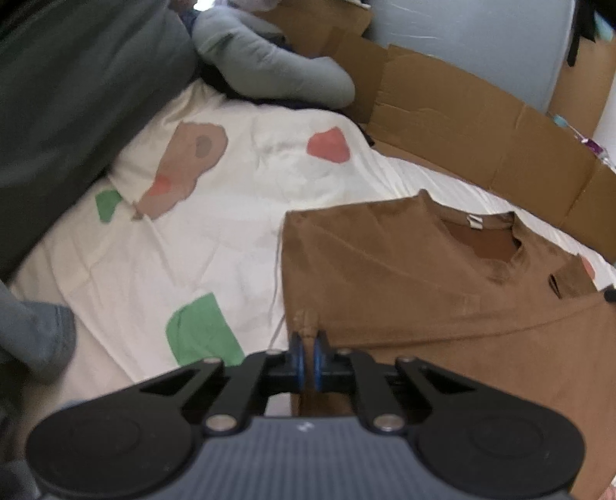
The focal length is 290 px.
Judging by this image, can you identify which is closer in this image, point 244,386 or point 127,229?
point 244,386

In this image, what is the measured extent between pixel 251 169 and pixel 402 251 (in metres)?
0.180

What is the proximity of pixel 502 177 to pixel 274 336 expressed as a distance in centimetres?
58.3

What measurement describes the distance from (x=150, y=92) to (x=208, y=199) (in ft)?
0.568

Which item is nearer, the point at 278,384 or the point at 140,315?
the point at 278,384

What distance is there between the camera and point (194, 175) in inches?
11.47

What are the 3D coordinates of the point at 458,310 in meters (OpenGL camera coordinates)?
(0.138, -0.053, -0.233)

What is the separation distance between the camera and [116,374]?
14.7 cm

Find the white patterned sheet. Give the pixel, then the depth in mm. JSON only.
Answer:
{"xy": [215, 246], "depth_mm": 235}

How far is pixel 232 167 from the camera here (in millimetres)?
298

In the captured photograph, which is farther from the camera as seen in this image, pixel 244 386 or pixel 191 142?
pixel 191 142

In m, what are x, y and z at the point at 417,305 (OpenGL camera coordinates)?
(0.093, -0.046, -0.228)

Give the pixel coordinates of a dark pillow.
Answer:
(68,95)

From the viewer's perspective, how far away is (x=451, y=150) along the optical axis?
1.736 feet

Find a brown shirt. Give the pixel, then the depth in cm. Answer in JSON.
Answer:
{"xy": [405, 277], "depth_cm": 24.7}

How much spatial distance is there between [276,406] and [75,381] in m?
0.147

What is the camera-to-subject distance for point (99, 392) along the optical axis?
0.443 ft

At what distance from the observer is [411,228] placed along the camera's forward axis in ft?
0.973

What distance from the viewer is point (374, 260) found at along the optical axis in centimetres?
25.1

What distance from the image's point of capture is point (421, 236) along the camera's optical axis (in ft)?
0.958
